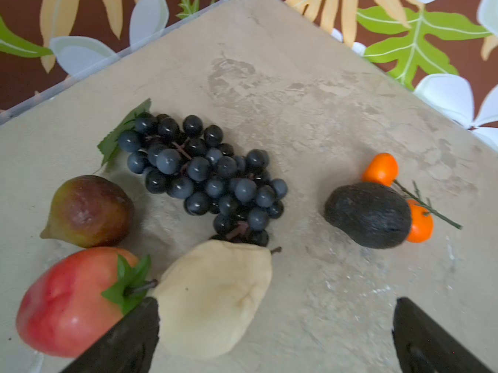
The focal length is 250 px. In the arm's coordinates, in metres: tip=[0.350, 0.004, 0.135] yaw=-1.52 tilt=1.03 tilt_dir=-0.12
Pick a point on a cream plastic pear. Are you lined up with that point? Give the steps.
Cream plastic pear: pixel (210, 299)
Where the gripper would land if it went straight down: (242, 323)
Error right in the image ≈ -0.021 m
Error up in the image ≈ 0.011 m
Image right, in the arm's axes = (cos(yaw), sin(yaw)) = (cos(-1.52), sin(-1.52)) = (0.051, -0.999)
Image up, in the arm's axes = (-sin(yaw), cos(yaw)) = (0.999, 0.051)
Move = error right * image right + error up * image up = -0.021 * (0.051, -0.999) + 0.011 * (0.999, 0.051) = (0.010, 0.022) m
Goal = tip + move = (0.350, 0.004) + (0.010, 0.022) = (0.360, 0.026) m
Distance to move = sqrt(0.010^2 + 0.022^2) = 0.024 m
Lined up (within 0.02 m)? 0.024 >= 0.02, so no
